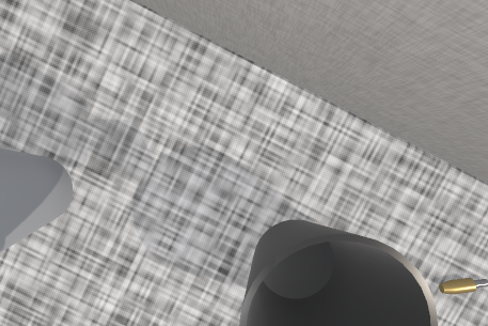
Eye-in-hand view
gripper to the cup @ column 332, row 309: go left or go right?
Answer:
right
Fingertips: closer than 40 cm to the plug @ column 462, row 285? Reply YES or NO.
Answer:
YES.
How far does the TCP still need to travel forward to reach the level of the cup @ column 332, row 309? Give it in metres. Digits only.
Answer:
0.128
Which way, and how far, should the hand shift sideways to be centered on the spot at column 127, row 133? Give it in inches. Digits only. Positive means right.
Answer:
-2.5
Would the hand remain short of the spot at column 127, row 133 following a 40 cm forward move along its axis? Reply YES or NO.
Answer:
NO.
